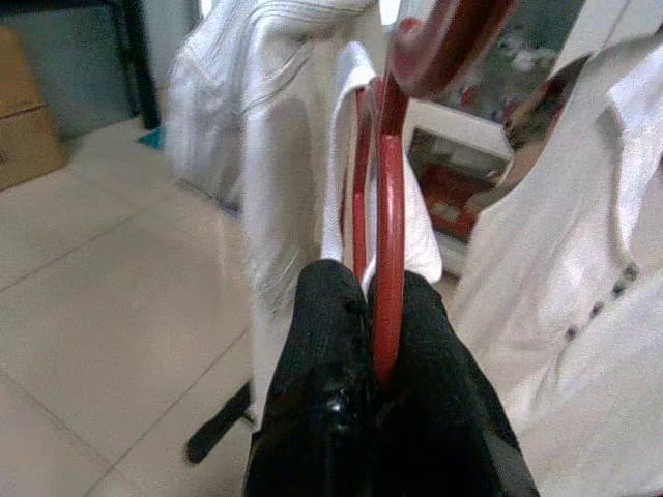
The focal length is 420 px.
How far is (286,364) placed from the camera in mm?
64

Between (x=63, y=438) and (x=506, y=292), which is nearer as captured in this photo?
(x=506, y=292)

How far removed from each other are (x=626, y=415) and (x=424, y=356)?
1.331ft

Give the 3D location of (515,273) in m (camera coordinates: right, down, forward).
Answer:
(0.192, 0.030, 0.436)

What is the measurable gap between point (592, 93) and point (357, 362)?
394 mm

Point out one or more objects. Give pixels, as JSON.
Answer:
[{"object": "red hanger", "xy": [388, 207]}]

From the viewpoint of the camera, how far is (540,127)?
428mm

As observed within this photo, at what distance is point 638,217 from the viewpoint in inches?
12.68

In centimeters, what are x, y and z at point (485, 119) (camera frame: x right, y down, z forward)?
(36.3, -29.4, 98.8)

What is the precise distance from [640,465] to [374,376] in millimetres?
429

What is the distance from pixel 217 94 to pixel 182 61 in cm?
4.0

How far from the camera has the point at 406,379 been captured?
63mm

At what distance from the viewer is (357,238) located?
131 millimetres

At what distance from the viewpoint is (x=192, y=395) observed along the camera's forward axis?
891 millimetres

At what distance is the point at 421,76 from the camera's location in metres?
0.06

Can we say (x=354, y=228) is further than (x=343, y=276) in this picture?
Yes

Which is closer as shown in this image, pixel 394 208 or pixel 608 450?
pixel 394 208

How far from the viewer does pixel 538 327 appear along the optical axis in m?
0.41
